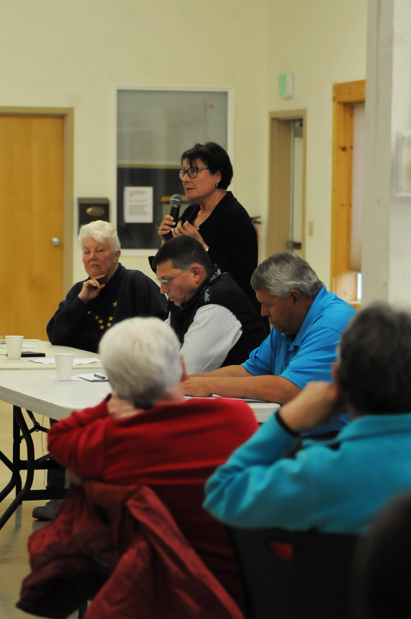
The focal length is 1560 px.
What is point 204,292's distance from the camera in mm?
5758

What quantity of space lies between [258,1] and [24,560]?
27.5ft

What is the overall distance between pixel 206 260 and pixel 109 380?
3.04 meters

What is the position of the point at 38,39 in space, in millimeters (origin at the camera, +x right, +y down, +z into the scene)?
(-1399, -2262, 13016)

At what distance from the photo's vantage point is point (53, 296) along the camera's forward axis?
13.6 metres

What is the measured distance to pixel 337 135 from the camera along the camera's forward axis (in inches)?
464

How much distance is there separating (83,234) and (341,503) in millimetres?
5486

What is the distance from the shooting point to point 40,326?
13.5 m

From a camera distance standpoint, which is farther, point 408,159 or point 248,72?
point 248,72

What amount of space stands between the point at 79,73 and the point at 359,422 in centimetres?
1119

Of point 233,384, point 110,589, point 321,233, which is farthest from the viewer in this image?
point 321,233

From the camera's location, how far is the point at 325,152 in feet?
39.7

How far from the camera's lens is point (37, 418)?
10.6 meters

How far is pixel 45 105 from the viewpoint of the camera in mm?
13195

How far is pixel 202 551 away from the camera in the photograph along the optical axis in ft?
9.30

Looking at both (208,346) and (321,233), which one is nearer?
(208,346)

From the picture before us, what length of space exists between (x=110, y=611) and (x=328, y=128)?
969 centimetres

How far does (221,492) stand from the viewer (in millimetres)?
2443

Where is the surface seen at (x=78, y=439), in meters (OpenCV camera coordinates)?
(-0.24, 0.25, 2.97)

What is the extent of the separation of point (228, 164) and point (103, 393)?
2.66 metres

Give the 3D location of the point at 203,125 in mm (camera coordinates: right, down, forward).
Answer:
(-15, -1599, 13508)

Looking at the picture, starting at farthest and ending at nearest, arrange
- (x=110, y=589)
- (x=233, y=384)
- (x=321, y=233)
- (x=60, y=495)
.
1. (x=321, y=233)
2. (x=60, y=495)
3. (x=233, y=384)
4. (x=110, y=589)
